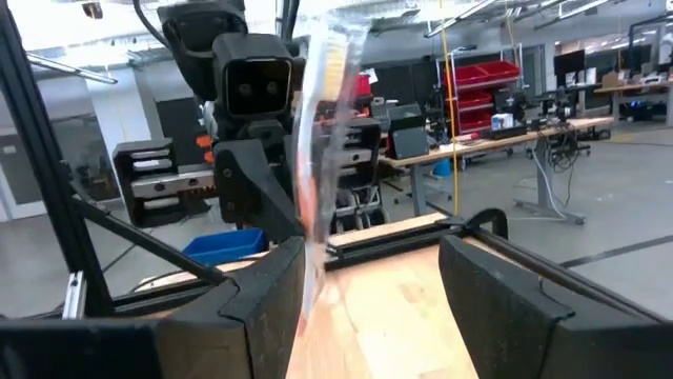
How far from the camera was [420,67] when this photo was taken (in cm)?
489.9

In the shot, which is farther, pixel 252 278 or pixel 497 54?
pixel 497 54

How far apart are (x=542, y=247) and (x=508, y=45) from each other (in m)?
3.80

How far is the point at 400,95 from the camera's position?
4.94m

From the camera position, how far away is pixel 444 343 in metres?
0.42

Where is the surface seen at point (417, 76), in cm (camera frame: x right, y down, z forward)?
(115.8, -165.7, 490.3)

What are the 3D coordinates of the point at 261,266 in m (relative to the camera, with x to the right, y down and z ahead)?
(-0.018, 0.018, 0.081)

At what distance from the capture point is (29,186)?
4725mm

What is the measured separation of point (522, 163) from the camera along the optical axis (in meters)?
4.65

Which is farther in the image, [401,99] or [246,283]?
[401,99]

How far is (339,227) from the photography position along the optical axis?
2.35 m

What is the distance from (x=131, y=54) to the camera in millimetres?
4817

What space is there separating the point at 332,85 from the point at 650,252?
8.941ft

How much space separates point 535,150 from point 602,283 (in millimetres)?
1283

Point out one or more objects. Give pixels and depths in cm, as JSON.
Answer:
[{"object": "wrapped toothbrush", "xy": [322, 116], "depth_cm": 15.2}]

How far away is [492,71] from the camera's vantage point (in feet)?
15.82

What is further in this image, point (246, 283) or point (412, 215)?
point (412, 215)

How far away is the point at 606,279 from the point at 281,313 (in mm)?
2394
